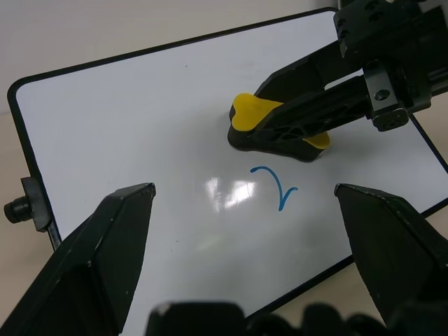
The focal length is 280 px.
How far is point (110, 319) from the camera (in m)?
0.066
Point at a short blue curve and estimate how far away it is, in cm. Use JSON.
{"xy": [254, 169], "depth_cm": 18.6}
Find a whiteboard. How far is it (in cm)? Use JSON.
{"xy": [110, 126], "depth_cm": 18.1}
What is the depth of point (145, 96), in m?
0.192
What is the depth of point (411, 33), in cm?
12.3
